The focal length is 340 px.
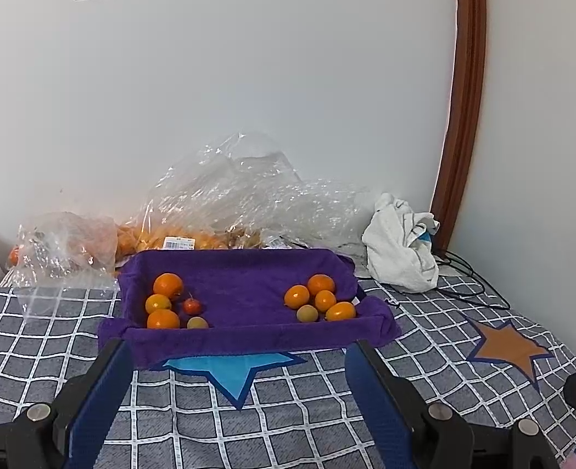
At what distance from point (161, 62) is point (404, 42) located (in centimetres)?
51.6

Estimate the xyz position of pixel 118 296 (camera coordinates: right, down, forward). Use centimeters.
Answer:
(-24.4, 8.9, 44.1)

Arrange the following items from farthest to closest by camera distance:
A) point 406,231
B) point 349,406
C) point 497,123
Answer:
point 497,123, point 406,231, point 349,406

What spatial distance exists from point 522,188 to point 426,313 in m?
0.38

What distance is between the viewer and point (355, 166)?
2.409 ft

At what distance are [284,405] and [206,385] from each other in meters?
0.09

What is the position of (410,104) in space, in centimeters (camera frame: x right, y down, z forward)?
(29.2, -30.0, 70.8)

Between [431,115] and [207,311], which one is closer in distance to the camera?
[207,311]

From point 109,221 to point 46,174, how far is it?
6.84 inches

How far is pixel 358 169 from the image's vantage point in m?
0.74

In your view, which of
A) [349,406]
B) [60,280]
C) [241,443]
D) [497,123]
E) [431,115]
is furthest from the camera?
[431,115]

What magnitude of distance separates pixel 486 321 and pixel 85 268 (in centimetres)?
66.6

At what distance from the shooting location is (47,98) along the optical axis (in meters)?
0.47

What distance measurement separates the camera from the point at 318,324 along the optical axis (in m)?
0.40

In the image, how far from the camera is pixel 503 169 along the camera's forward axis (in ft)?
2.12

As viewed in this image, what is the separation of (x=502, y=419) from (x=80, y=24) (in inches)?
34.26

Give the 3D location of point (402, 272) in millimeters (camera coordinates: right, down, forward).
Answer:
(195, 61, 548)

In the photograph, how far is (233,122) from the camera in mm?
613

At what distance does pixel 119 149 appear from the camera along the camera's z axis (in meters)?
0.56

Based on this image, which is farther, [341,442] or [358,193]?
[358,193]

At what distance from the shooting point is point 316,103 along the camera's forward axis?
647mm

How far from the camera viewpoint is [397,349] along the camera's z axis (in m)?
0.42

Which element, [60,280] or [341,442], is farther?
[60,280]
